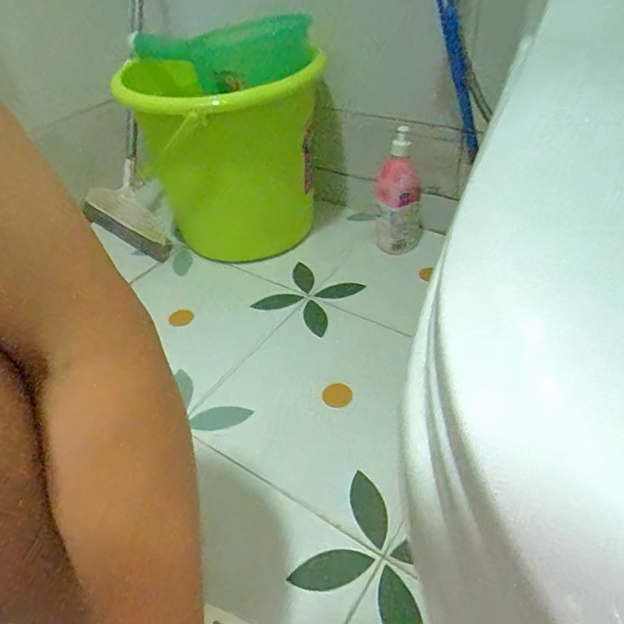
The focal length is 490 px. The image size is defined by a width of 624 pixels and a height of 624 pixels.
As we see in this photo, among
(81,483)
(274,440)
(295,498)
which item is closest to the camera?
(81,483)

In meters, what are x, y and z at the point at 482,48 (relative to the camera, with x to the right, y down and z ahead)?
(0.176, -0.272, 0.501)

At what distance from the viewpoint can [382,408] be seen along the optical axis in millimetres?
627

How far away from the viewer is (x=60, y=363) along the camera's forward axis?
23.2cm

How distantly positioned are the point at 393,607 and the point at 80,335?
15.78 inches

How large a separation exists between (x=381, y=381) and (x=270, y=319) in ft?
0.719

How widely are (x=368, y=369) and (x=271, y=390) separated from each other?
0.454 ft

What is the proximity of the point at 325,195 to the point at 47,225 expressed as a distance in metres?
0.829

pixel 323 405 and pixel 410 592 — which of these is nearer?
pixel 410 592

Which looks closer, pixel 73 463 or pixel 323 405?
pixel 73 463

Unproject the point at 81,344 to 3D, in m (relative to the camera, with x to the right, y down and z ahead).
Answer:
(-0.112, 0.016, 0.236)

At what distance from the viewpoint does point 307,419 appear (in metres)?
0.634

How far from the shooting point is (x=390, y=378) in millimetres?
655

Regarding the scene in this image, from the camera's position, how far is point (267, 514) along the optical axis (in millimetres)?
541

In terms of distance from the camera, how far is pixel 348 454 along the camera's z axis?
589 millimetres

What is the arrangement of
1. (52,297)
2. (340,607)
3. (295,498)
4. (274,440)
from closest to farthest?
(52,297), (340,607), (295,498), (274,440)

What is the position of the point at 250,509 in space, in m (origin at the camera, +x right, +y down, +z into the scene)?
(-0.069, 0.222, 0.545)

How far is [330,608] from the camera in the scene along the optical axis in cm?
46.9

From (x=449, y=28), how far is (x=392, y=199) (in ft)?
1.122

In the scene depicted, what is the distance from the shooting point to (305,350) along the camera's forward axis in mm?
729

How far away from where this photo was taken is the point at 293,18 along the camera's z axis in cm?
72.1

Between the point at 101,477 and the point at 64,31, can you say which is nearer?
the point at 101,477

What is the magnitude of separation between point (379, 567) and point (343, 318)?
1.224 feet
